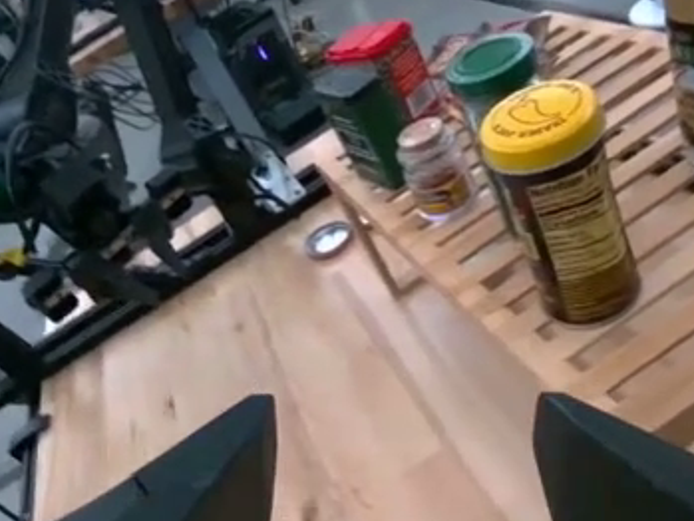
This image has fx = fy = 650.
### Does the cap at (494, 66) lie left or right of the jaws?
Right.

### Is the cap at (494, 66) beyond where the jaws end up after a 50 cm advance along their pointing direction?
No.

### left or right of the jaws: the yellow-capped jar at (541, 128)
Right.

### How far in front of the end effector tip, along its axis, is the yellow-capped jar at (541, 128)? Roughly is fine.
17 cm.

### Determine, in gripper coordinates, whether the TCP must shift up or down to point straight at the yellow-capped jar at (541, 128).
Up.

